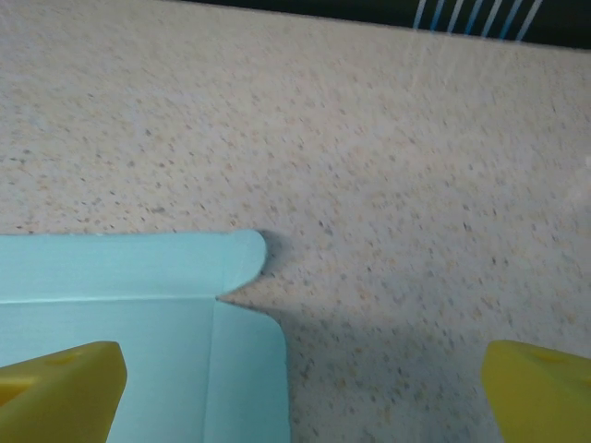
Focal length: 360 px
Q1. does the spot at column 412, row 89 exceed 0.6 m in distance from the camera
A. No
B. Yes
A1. A

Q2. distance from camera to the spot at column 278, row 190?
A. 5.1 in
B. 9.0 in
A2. B

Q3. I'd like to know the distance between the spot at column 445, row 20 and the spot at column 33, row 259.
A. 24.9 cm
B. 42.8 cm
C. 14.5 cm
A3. B

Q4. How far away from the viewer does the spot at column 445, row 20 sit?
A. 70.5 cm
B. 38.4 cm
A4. B

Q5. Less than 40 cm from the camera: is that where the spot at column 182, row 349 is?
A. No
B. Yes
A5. B

